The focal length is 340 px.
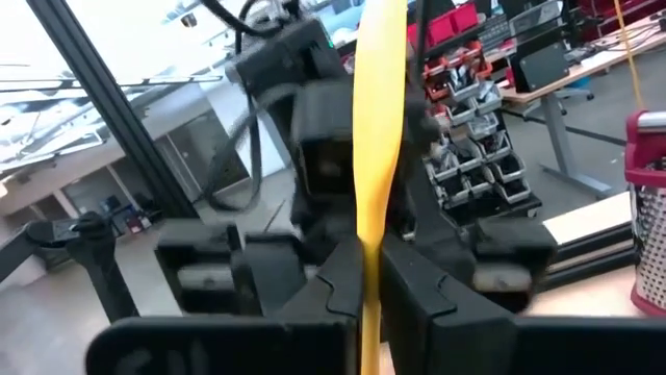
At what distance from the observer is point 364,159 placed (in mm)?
96

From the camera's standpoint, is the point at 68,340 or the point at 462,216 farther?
the point at 68,340

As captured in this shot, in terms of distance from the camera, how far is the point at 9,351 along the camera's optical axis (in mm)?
3543

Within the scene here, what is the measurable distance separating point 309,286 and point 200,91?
541.6cm

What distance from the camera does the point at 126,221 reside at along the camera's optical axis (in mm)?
4839

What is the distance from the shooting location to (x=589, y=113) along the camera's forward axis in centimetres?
308.3

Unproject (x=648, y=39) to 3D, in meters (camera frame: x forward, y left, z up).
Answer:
(1.887, -1.771, 0.852)

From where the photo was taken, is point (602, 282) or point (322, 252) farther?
point (602, 282)

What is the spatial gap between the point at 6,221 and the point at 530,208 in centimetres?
607.6

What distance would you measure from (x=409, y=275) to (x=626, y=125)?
0.452 metres

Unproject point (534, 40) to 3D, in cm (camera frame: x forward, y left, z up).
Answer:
(184.7, -110.4, 83.0)

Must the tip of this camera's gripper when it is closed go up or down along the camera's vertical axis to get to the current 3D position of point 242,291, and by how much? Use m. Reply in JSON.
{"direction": "down", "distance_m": 0.032}

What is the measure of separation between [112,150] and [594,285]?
552.4 centimetres

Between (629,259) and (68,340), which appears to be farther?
(68,340)

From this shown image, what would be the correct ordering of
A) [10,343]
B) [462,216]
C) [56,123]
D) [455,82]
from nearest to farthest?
1. [455,82]
2. [462,216]
3. [10,343]
4. [56,123]

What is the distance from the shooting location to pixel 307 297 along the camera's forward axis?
2.55 inches

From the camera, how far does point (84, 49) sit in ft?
1.507

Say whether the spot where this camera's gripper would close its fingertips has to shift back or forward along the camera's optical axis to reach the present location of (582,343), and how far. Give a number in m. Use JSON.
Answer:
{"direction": "back", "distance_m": 0.074}

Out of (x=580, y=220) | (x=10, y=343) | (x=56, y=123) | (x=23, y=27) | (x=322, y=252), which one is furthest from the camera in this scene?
(x=56, y=123)

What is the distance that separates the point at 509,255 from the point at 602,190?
243.1 cm

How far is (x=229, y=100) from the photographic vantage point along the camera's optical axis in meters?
5.071

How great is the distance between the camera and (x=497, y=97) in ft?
6.454

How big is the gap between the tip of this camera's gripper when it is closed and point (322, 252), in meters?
0.071

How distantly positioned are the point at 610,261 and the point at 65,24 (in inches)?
33.61

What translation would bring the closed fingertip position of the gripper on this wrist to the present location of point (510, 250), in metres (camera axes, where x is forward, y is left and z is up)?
(0.050, -0.073, -0.010)

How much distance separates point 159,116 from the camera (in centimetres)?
482.7

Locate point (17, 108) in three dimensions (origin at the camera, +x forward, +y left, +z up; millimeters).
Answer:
(4043, 3850, 985)
